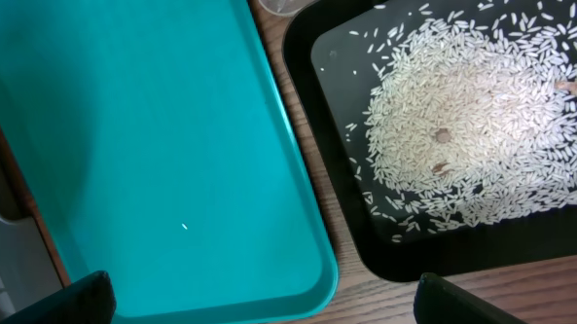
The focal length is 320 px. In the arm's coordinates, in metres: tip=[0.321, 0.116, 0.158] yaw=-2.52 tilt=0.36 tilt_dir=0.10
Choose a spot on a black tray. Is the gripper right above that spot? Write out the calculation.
Black tray: at (536, 237)
Spot straight below the gripper: (326, 172)
Offset right in the picture ≈ 0.133 m
Offset up in the picture ≈ -0.029 m
Picture right, in the arm's axes = (cos(yaw), sin(yaw)) = (cos(-2.52), sin(-2.52)) = (-0.813, -0.582)
Picture up, in the arm's axes = (-sin(yaw), cos(yaw)) = (0.582, -0.813)
Move = offset right · picture right + offset up · picture up = 0.133 · (-0.813, -0.582) + (-0.029) · (0.582, -0.813) = (-0.125, -0.054) m
Goal = tip + move = (0.321, 0.116) + (-0.125, -0.054) = (0.196, 0.062) m
Length of the move = √((-0.125)² + (-0.054)²) = 0.136 m
Lined up (within 0.02 m)? 0.136 ≥ 0.02, so no
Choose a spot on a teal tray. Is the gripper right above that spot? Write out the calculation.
Teal tray: at (127, 84)
Spot straight below the gripper: (326, 172)
Offset right in the picture ≈ -0.186 m
Offset up in the picture ≈ 0.063 m
Picture right, in the arm's axes = (cos(yaw), sin(yaw)) = (cos(-2.52), sin(-2.52)) = (-0.813, -0.582)
Picture up, in the arm's axes = (-sin(yaw), cos(yaw)) = (0.582, -0.813)
Move = offset right · picture right + offset up · picture up = -0.186 · (-0.813, -0.582) + 0.063 · (0.582, -0.813) = (0.188, 0.057) m
Goal = tip + move = (0.321, 0.116) + (0.188, 0.057) = (0.509, 0.173) m
Length of the move = √(0.188² + 0.057²) = 0.196 m
Lined up (within 0.02 m)? 0.196 ≥ 0.02, so no
